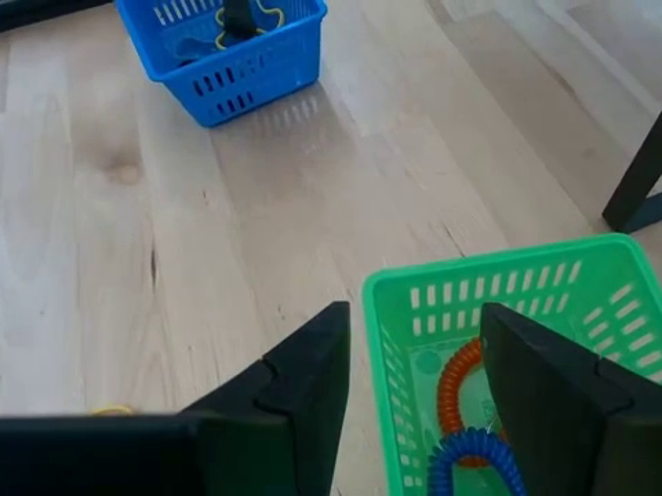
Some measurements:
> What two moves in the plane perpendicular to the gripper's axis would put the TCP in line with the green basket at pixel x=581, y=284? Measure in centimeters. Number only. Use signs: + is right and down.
+8.0, +3.1
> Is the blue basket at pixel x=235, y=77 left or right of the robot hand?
left
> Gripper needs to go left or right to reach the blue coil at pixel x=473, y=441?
right
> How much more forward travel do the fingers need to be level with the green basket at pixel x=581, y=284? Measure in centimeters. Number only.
8.5
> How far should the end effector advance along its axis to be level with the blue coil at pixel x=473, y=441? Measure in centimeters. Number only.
4.1
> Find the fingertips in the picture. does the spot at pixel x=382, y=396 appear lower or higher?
lower
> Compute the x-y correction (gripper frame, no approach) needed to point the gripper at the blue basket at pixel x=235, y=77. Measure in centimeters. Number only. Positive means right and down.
-10.1, -5.5
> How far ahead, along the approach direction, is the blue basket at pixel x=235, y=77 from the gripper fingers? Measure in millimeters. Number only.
204
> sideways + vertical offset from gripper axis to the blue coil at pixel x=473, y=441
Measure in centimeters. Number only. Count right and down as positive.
+2.6, +7.8
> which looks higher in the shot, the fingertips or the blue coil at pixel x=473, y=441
the fingertips
